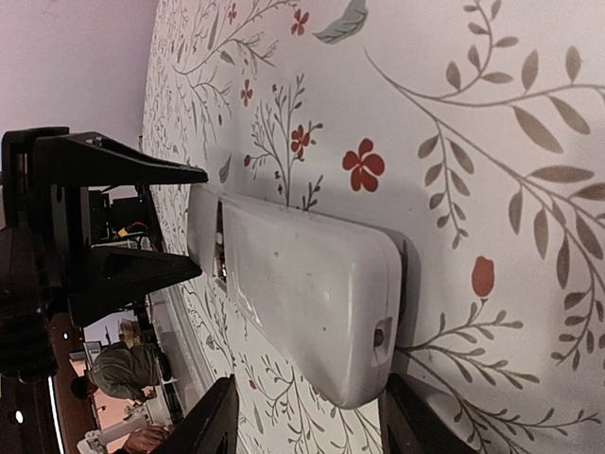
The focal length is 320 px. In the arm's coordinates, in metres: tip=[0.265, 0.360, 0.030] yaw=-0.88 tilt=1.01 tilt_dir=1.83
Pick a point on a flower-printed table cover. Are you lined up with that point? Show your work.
Flower-printed table cover: pixel (440, 122)
Going straight down, the gripper lands at: (313, 389)
Error right in the image ≈ 0.034 m
Error up in the image ≈ 0.078 m
Image right, in the arm's axes = (cos(yaw), sin(yaw)) = (cos(-0.88), sin(-0.88)) = (0.637, -0.771)
Image up, in the arm's axes = (-sin(yaw), cos(yaw)) = (0.771, 0.637)
Move = error right · image right + error up · image up = 0.034 · (0.637, -0.771) + 0.078 · (0.771, 0.637) = (0.082, 0.023) m
Goal = tip + move = (0.265, 0.360) + (0.082, 0.023) = (0.347, 0.383) m
Length of the move = √(0.082² + 0.023²) = 0.085 m
Lined up (within 0.02 m)? 0.085 ≥ 0.02, so no
